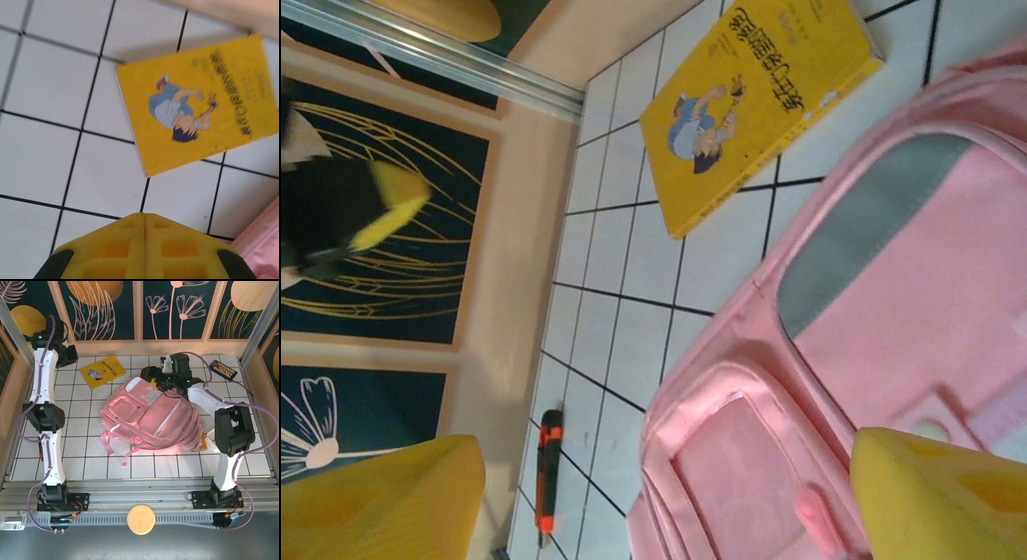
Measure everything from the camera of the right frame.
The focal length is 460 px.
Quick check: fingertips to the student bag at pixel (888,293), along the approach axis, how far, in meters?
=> 0.097 m.
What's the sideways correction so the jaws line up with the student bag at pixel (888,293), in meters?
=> Right by 0.092 m.
